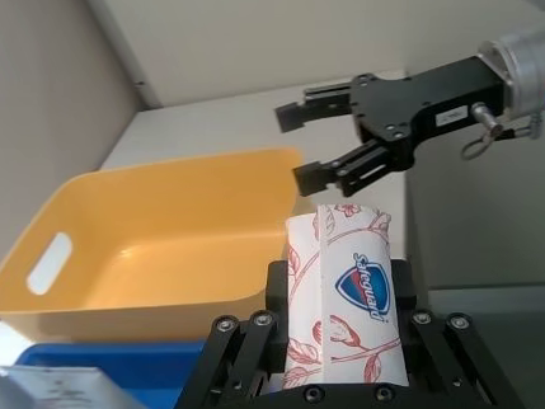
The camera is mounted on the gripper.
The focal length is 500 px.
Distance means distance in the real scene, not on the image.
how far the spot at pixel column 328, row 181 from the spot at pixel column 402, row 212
26.4cm
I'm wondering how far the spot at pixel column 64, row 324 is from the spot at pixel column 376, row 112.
31.5cm or so.
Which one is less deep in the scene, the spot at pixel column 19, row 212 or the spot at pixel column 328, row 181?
The spot at pixel column 328, row 181 is closer.
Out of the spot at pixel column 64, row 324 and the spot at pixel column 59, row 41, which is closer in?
Should be the spot at pixel column 64, row 324.
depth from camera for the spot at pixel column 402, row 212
I'd estimate 55.3cm.
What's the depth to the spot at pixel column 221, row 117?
The spot at pixel column 221, row 117 sits about 85.8cm away.
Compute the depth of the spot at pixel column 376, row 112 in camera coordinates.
It's roughly 32.2cm from the lens.
